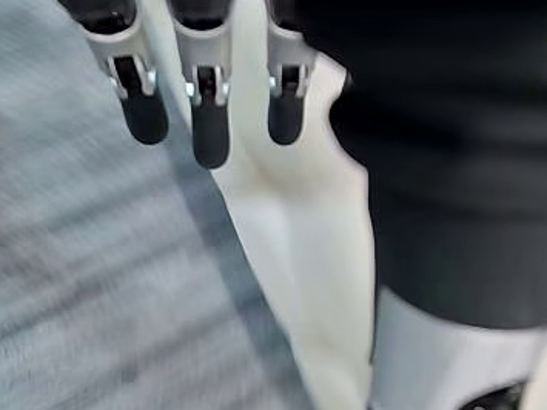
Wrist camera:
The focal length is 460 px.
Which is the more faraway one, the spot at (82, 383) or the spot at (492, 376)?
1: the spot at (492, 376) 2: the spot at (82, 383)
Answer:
2: the spot at (82, 383)
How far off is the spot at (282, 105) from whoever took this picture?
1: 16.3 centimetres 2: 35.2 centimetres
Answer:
1: 16.3 centimetres
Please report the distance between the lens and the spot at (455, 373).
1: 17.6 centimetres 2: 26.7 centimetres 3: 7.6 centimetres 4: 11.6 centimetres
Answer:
3: 7.6 centimetres
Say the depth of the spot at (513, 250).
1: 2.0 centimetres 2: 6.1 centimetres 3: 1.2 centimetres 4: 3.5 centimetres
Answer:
2: 6.1 centimetres
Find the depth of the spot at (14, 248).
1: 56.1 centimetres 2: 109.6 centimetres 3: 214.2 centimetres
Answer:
1: 56.1 centimetres
